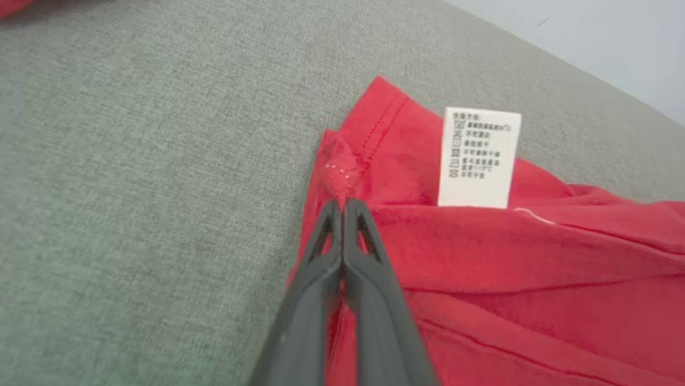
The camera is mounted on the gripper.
Which one's nearer, the spot at [82, 57] or the spot at [235, 1]? Answer in a sentence.
It's the spot at [82, 57].

The spot at [120, 254] — depth (meters)? Answer in a sentence.
I'd say 0.101 meters.

Range to the spot at [37, 204] (meters)? Answer in a sentence.
It's 0.099 meters away.

